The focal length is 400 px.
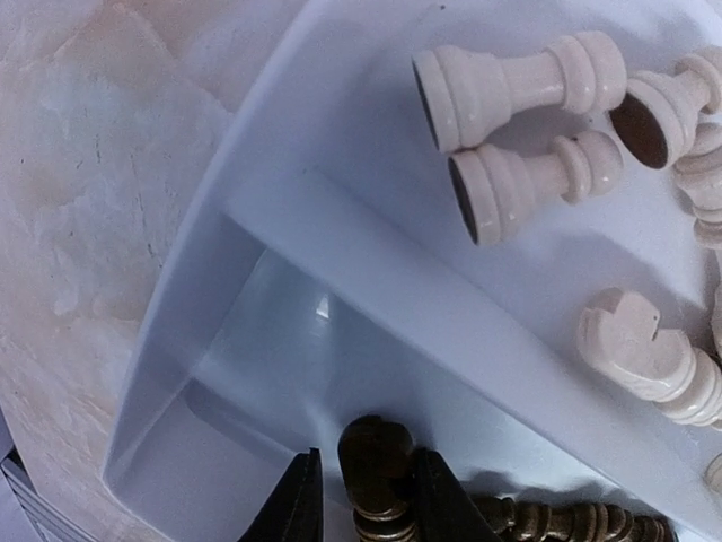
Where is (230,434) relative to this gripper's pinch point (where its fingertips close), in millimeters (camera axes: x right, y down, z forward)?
(-37, -6, 5)

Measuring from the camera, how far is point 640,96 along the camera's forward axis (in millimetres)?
46

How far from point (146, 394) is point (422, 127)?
0.230 feet

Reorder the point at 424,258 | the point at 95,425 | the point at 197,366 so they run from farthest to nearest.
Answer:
1. the point at 95,425
2. the point at 197,366
3. the point at 424,258

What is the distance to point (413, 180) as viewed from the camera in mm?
68

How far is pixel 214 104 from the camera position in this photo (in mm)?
72

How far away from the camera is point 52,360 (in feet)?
0.38

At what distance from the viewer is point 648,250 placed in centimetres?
6.3

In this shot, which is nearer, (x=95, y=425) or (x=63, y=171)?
(x=63, y=171)

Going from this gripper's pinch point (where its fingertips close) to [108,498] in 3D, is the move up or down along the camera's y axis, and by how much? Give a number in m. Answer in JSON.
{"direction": "down", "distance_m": 0.063}

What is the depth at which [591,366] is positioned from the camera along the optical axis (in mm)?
71

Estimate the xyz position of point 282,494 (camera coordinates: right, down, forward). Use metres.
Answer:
(-0.016, 0.045, 0.072)

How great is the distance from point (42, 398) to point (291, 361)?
13.5 cm

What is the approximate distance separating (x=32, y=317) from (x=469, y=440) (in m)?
0.15

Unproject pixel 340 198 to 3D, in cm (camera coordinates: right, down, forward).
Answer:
(-0.4, -1.2, 6.7)

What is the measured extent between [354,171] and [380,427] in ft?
0.19

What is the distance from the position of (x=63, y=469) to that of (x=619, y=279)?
25.0 centimetres

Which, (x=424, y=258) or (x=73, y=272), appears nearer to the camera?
(x=424, y=258)

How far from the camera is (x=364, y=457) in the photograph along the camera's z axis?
3.31 inches

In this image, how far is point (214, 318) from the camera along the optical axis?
0.08 metres

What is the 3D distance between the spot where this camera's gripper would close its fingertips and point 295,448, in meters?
0.02

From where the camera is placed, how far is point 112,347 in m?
0.10

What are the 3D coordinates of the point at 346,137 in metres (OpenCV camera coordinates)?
(-0.003, -0.023, 0.067)

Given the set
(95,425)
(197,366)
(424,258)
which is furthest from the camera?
(95,425)

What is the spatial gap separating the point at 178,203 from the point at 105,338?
0.182 feet

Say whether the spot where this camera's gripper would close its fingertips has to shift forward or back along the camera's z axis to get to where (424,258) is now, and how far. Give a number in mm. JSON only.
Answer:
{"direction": "back", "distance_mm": 25}

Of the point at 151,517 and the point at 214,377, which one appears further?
the point at 214,377
